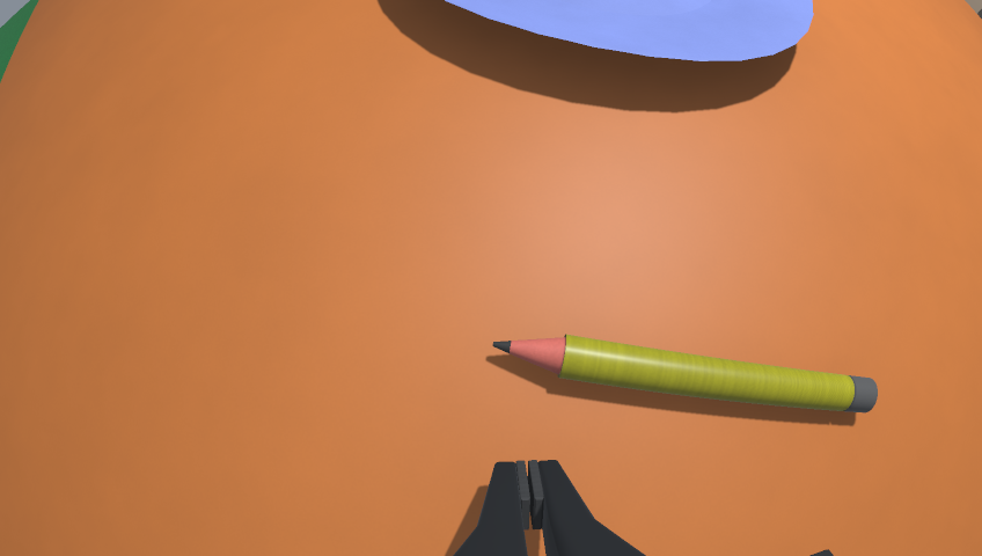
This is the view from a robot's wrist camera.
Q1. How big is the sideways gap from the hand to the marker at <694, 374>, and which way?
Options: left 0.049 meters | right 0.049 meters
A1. right 0.049 meters

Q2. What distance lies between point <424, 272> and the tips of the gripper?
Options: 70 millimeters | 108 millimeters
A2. 70 millimeters

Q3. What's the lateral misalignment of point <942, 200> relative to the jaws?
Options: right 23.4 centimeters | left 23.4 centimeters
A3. right 23.4 centimeters

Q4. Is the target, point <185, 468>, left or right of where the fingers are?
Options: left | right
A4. left

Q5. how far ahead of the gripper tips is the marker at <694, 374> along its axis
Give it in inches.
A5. 0.4 inches

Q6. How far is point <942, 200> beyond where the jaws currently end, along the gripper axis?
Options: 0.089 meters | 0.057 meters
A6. 0.057 meters

